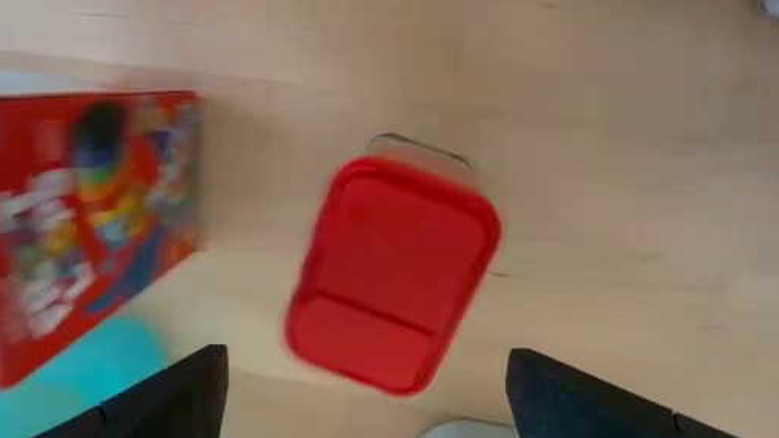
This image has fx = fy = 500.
Question: In the gripper's frame, where vertically is the red jar at (395, 275) compared with the gripper's line of pointing in cm? A rough figure will do.
Answer: Up: 1 cm

Question: how far ahead of the gripper tips is the red jar at (395, 275) along its axis
(in cm) A rough figure will do.
Answer: Around 3 cm

Question: how far sideways is the red jar at (395, 275) from the tool tip
(in cm) A rough figure will do.
Answer: Right: 1 cm

